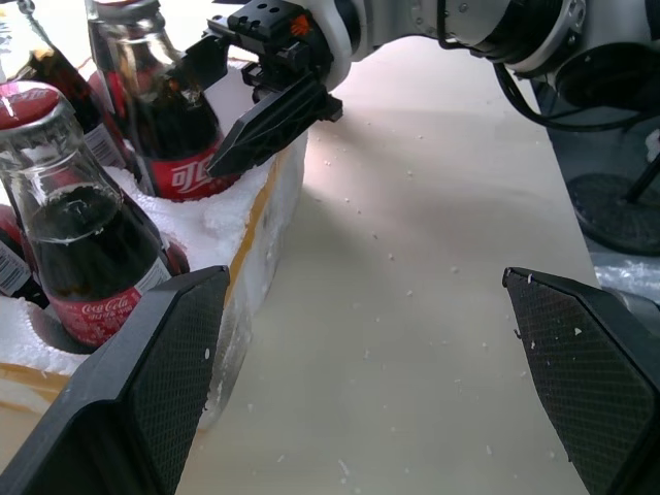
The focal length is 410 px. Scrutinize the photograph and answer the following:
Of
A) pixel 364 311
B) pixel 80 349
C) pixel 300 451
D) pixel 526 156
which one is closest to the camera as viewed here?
pixel 80 349

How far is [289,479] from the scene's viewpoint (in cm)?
20.9

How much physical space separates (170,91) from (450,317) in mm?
214

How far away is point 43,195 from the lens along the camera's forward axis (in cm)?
12.7

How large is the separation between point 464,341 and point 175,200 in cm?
19.5

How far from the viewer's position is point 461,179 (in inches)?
14.65

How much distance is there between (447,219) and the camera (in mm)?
337

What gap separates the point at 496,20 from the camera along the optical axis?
0.244m

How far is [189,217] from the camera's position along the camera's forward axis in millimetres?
203

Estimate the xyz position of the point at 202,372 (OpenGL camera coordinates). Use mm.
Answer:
(-26, -25, -83)

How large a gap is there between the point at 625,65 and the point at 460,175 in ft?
0.476

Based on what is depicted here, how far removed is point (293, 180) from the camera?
30.0 cm

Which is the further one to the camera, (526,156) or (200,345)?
(526,156)

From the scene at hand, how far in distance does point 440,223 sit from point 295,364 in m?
0.168

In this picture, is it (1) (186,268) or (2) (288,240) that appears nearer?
(1) (186,268)

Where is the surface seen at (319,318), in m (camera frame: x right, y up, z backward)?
(-0.007, -0.045, -0.271)

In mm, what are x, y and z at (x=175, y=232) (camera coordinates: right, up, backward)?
(-74, 9, -197)

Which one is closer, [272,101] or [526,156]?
[272,101]

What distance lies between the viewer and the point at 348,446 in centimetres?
22.1

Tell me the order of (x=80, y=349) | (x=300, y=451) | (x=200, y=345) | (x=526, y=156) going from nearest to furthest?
(x=200, y=345) < (x=80, y=349) < (x=300, y=451) < (x=526, y=156)

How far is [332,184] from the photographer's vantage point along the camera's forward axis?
360mm

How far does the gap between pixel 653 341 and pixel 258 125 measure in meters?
0.175

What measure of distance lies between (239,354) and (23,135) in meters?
0.156
